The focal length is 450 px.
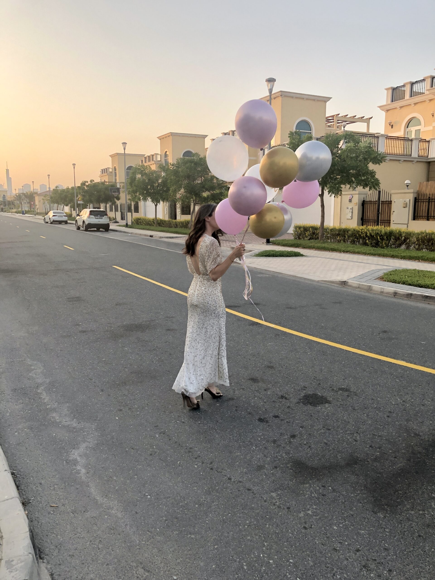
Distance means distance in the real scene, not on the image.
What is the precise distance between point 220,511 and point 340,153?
17386mm

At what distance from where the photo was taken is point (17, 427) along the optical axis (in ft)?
12.6

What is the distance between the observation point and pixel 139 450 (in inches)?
137

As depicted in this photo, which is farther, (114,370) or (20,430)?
(114,370)

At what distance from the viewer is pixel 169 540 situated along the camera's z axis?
2.54 meters

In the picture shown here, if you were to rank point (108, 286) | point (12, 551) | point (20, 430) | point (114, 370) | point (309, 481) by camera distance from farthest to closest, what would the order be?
point (108, 286) > point (114, 370) > point (20, 430) > point (309, 481) > point (12, 551)

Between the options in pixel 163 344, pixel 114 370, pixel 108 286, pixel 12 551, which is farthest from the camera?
pixel 108 286

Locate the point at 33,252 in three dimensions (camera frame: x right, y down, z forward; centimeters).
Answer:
(-715, -146, 1764)

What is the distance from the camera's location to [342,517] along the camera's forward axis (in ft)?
8.93

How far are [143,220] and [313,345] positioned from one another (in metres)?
37.8

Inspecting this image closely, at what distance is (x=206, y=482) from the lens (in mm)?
3072

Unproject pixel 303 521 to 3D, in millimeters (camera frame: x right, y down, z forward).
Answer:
(511, 1372, 2689)

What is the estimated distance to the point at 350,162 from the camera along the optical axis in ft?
58.0

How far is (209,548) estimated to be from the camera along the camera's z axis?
2479mm

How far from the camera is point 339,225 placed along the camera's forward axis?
82.1 feet

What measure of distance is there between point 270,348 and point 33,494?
353 centimetres

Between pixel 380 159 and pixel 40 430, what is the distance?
18.4 m

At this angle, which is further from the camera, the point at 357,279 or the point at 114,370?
the point at 357,279

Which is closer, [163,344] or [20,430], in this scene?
[20,430]

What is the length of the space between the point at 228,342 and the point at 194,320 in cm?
199

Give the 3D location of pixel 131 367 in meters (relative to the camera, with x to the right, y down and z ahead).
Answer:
(-0.98, 0.89, 5.19)

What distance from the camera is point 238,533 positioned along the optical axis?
102 inches

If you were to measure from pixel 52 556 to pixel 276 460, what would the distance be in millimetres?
1604
